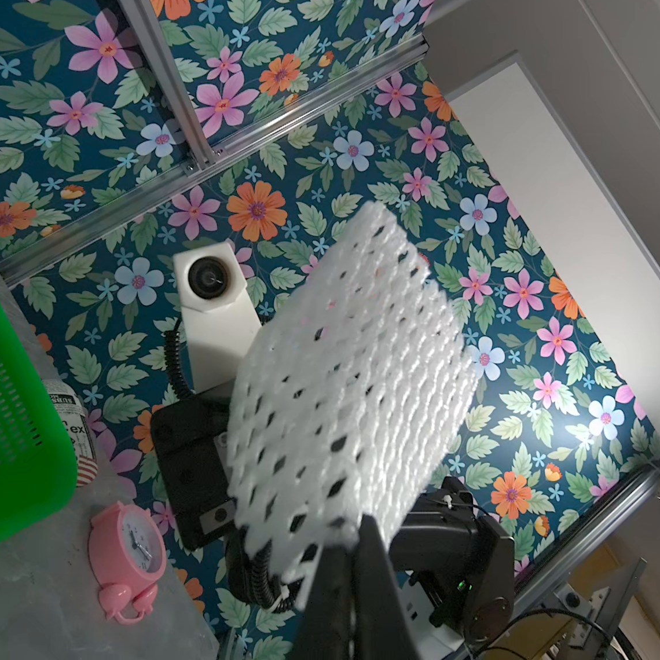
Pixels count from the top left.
What's the minimum gripper opening that fits around the pink alarm clock (cm)? 10.4
I want to know how far the pink alarm clock is from the camera. [cm] 51.6
